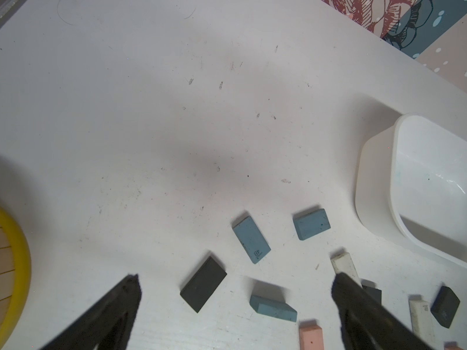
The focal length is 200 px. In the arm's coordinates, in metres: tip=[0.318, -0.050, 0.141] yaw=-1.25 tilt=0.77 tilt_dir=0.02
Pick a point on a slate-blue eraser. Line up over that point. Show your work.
Slate-blue eraser: at (271, 308)
Spot straight below the gripper: (201, 251)
Error right in the image ~ 0.072 m
Error up in the image ~ -0.051 m
Image right, in the arm's axes = (cos(yaw), sin(yaw)) = (cos(-1.25), sin(-1.25)) = (0.315, -0.949)
Image up, in the arm's axes = (-sin(yaw), cos(yaw)) = (0.949, 0.315)
Move = error right * image right + error up * image up = 0.072 * (0.315, -0.949) + (-0.051) * (0.949, 0.315) = (-0.026, -0.084) m
Target = tip + move = (0.318, -0.050) + (-0.026, -0.084) = (0.292, -0.134) m
Distance to move = sqrt((-0.026)**2 + (-0.084)**2) = 0.088 m
Lined up before the move (within 0.02 m)? 0.088 >= 0.02, so no
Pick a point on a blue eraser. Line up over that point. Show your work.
Blue eraser: at (255, 244)
Spot straight below the gripper: (201, 251)
Error right in the image ~ 0.061 m
Error up in the image ~ 0.006 m
Image right, in the arm's axes = (cos(yaw), sin(yaw)) = (cos(-1.25), sin(-1.25)) = (0.315, -0.949)
Image up, in the arm's axes = (-sin(yaw), cos(yaw)) = (0.949, 0.315)
Move = error right * image right + error up * image up = 0.061 * (0.315, -0.949) + 0.006 * (0.949, 0.315) = (0.025, -0.056) m
Target = tip + move = (0.318, -0.050) + (0.025, -0.056) = (0.343, -0.106) m
Distance to move = sqrt(0.025**2 + (-0.056)**2) = 0.061 m
Lined up before the move (within 0.02 m)? 0.061 >= 0.02, so no
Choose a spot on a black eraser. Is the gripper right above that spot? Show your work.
Black eraser: at (198, 289)
Spot straight below the gripper: (201, 251)
Error right in the image ~ -0.002 m
Error up in the image ~ -0.033 m
Image right, in the arm's axes = (cos(yaw), sin(yaw)) = (cos(-1.25), sin(-1.25)) = (0.315, -0.949)
Image up, in the arm's axes = (-sin(yaw), cos(yaw)) = (0.949, 0.315)
Move = error right * image right + error up * image up = -0.002 * (0.315, -0.949) + (-0.033) * (0.949, 0.315) = (-0.032, -0.008) m
Target = tip + move = (0.318, -0.050) + (-0.032, -0.008) = (0.286, -0.058) m
Distance to move = sqrt((-0.032)**2 + (-0.008)**2) = 0.033 m
Lined up (within 0.02 m)? 0.033 >= 0.02, so no
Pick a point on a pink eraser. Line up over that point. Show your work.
Pink eraser: at (309, 333)
Spot straight below the gripper: (201, 251)
Error right in the image ~ 0.123 m
Error up in the image ~ -0.083 m
Image right, in the arm's axes = (cos(yaw), sin(yaw)) = (cos(-1.25), sin(-1.25)) = (0.315, -0.949)
Image up, in the arm's axes = (-sin(yaw), cos(yaw)) = (0.949, 0.315)
Move = error right * image right + error up * image up = 0.123 * (0.315, -0.949) + (-0.083) * (0.949, 0.315) = (-0.040, -0.143) m
Target = tip + move = (0.318, -0.050) + (-0.040, -0.143) = (0.278, -0.193) m
Distance to move = sqrt((-0.040)**2 + (-0.143)**2) = 0.148 m
Lined up before the move (within 0.02 m)? 0.148 >= 0.02, so no
